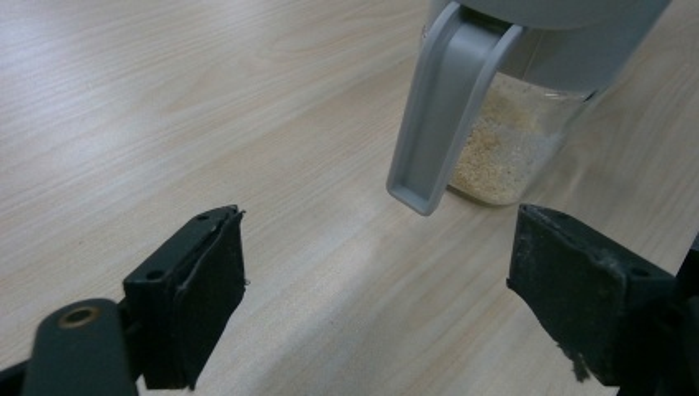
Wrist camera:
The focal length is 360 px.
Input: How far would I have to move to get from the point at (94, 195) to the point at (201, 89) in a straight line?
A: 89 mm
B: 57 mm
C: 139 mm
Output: A
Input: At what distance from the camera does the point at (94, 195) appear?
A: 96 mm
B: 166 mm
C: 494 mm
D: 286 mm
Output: B
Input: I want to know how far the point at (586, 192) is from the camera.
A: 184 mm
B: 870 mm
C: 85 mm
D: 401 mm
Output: A
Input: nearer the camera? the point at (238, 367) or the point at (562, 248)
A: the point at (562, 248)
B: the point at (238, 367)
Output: A
